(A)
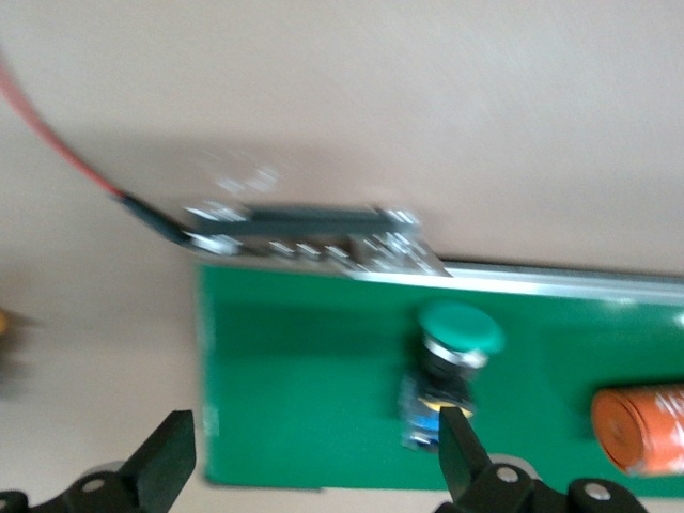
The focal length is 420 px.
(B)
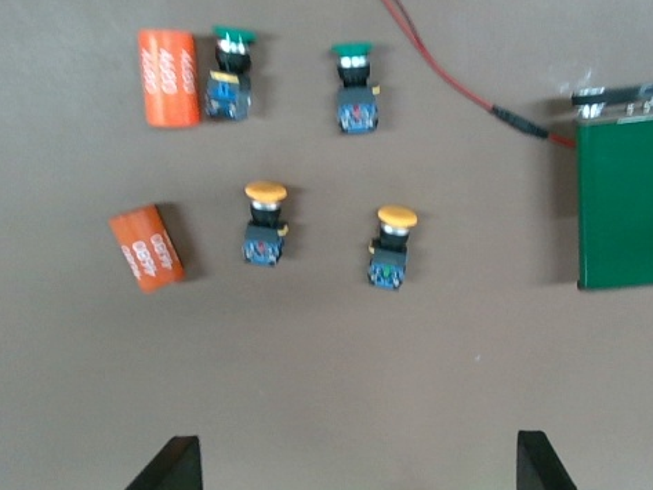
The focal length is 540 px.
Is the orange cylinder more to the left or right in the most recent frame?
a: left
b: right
a
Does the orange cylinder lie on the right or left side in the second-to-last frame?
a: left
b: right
b
